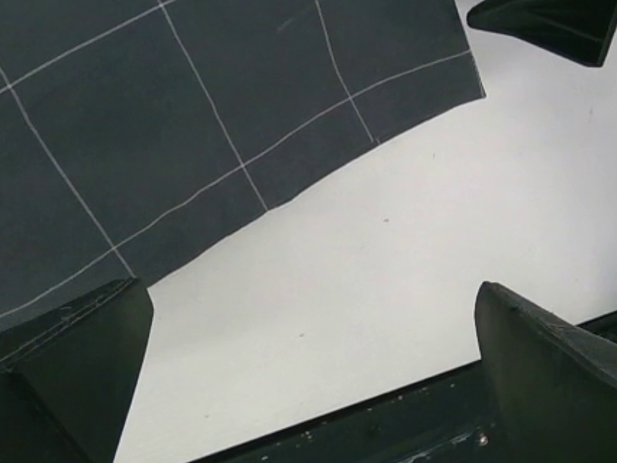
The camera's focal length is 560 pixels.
1. how far away is the surface at (323, 144) from the camera in this shot
No need to be exact.
36 cm
2. Give me the depth of the dark grid cloth @ (151, 65). No need to be exact.
30 cm
3. What is the depth separation between the surface at (116, 433) and the surface at (325, 43), the farther of the two? No need to be exact.
21 cm
4. depth of the surface at (607, 459)
No need to be exact.
8 cm
5. From where this photo was taken, how far away is the surface at (7, 370)? No need to be exact.
9 cm
6. Estimate depth: the surface at (378, 224). No need to be exact.
41 cm
